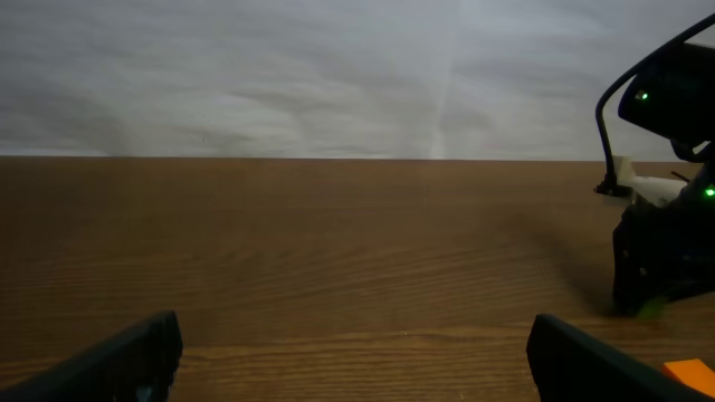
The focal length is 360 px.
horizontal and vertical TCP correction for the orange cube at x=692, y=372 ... 19 centimeters to the right, then 11 centimeters down
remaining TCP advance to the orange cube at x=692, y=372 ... 8 centimeters
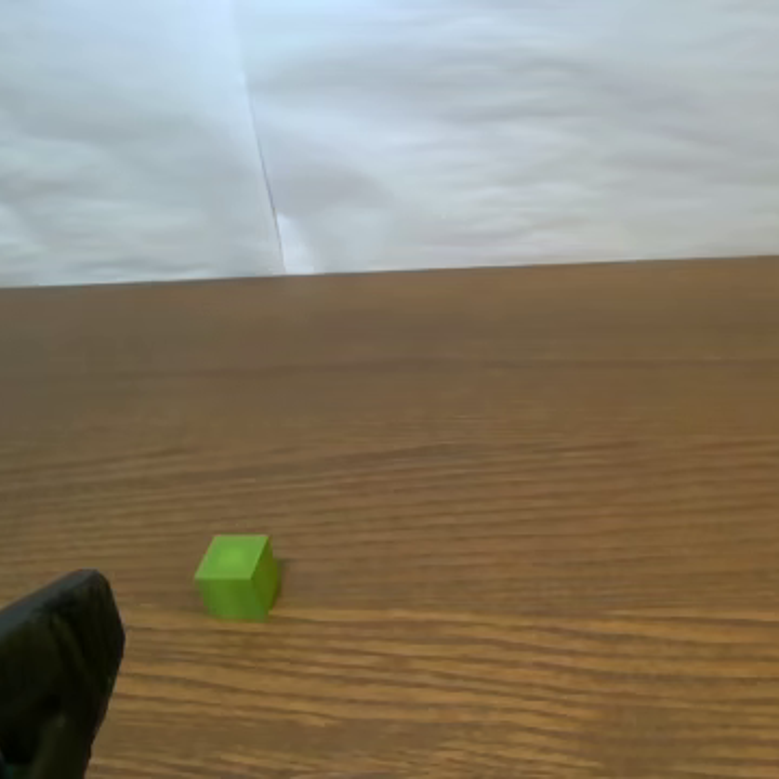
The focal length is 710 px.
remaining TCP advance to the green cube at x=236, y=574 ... 14 centimeters
